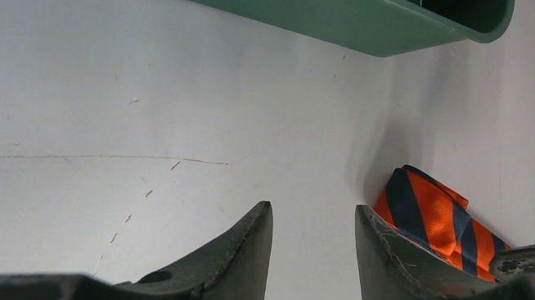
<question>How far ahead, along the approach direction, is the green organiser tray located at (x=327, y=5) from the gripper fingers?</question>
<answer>8.2 cm or so.</answer>
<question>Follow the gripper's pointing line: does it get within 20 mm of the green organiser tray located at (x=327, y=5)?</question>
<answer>no</answer>
